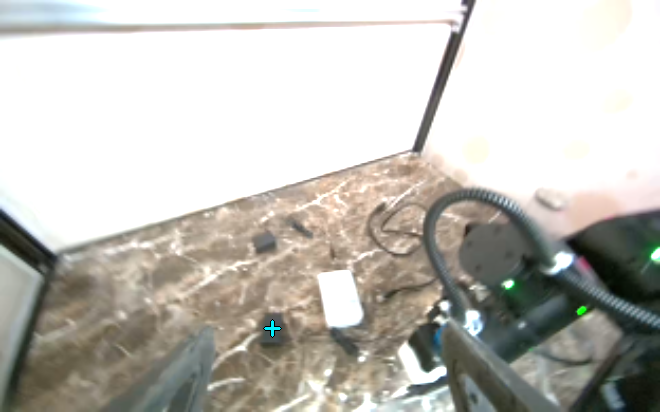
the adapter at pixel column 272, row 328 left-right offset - 9.4 cm left
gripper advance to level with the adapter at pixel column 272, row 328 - 22.0 cm
